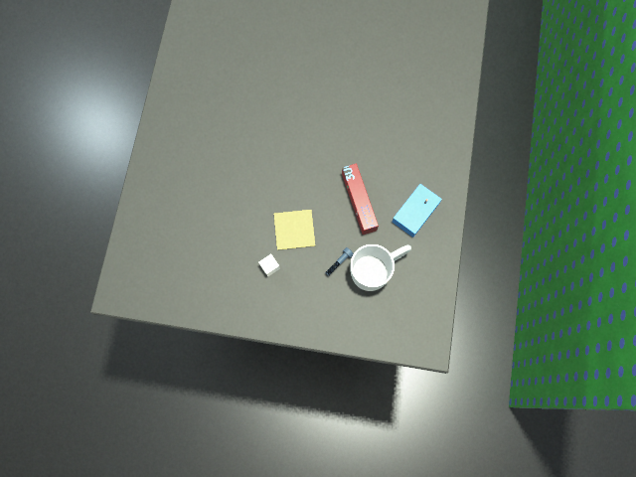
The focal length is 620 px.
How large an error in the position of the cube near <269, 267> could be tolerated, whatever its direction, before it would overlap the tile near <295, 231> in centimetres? 1.5 cm
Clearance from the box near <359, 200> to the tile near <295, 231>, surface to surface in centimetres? 7.3 cm
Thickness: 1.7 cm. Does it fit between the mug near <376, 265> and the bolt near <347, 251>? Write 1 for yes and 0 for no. 0
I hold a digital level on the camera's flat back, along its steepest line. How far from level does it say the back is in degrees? 15°
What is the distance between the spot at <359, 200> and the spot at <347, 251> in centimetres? 9.3 cm
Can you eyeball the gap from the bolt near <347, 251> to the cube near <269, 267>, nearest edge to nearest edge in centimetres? 7.9 cm
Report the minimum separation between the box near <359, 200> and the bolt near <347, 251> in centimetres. 3.8 cm
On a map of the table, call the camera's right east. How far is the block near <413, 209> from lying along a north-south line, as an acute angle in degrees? 40°
